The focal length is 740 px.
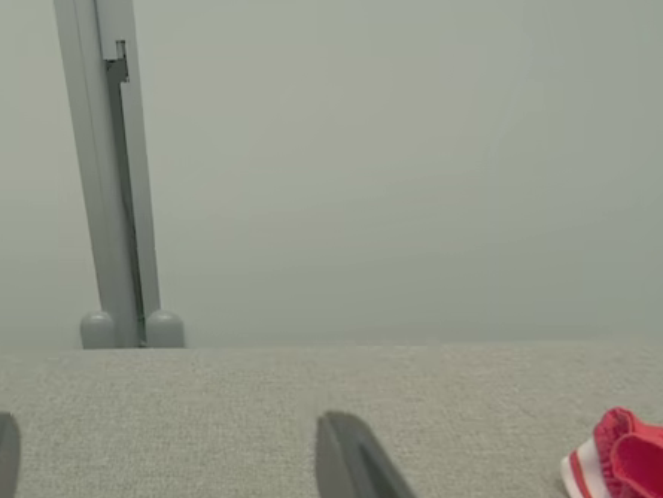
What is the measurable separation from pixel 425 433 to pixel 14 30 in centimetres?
52.7

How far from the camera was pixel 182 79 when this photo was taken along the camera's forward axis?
2.229 ft

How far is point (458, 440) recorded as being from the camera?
1.153 feet

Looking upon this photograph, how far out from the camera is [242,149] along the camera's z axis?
0.710 metres

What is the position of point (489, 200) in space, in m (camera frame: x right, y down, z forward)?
(0.139, -0.043, 0.751)

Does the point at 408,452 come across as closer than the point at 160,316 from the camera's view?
Yes

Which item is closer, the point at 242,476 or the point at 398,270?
the point at 242,476

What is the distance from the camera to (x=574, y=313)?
0.805m

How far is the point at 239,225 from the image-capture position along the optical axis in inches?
29.06

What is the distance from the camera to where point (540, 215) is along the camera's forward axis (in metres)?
0.761

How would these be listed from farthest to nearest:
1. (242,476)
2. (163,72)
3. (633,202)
1. (633,202)
2. (163,72)
3. (242,476)

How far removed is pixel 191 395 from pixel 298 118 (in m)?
0.382

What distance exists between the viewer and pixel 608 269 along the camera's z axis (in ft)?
2.587

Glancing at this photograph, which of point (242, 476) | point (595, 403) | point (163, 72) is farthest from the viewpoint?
point (163, 72)

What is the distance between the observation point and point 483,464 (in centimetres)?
33.3

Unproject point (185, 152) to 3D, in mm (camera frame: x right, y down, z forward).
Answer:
(-140, -93, 706)

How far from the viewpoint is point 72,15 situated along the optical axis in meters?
0.654

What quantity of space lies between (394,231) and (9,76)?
39.4cm

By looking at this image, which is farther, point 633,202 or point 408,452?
point 633,202

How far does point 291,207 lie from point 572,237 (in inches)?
10.47

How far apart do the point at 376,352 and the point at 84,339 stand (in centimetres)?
43.1

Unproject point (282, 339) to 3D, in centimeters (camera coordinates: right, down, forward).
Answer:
(-5.4, 9.4, 79.4)

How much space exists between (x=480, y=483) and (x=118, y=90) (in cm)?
52.5
